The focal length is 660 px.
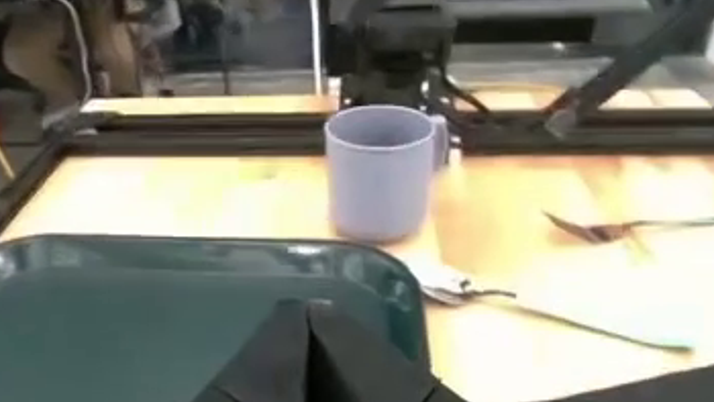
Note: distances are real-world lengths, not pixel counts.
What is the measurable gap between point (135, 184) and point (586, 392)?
44.5 cm

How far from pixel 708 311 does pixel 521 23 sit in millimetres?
559

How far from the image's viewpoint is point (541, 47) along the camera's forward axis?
0.975 metres

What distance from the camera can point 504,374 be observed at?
0.428 meters

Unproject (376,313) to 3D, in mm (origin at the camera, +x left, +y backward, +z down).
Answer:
(-11, -467, 78)

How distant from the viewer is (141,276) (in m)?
0.493

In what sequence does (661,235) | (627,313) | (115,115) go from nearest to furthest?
1. (627,313)
2. (661,235)
3. (115,115)

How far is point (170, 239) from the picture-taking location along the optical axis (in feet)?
1.678

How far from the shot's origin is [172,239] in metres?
0.512

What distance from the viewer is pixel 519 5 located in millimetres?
946

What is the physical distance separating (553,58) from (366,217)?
561 mm

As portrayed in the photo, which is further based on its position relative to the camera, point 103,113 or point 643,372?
point 103,113

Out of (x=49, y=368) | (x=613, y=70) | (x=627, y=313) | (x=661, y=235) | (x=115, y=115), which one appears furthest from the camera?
(x=115, y=115)

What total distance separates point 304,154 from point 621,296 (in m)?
0.332

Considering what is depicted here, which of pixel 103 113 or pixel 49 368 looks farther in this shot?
pixel 103 113

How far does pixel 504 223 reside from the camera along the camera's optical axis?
0.583m

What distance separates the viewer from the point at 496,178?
2.138 ft

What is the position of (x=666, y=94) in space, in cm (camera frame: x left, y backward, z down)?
(-34.9, -83.0, -12.1)

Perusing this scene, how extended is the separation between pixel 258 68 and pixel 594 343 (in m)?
3.007

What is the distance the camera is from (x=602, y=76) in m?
0.665

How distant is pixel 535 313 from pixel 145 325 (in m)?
0.271

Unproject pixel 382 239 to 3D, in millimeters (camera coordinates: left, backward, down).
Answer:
(-18, -546, 32)

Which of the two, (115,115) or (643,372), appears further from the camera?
(115,115)
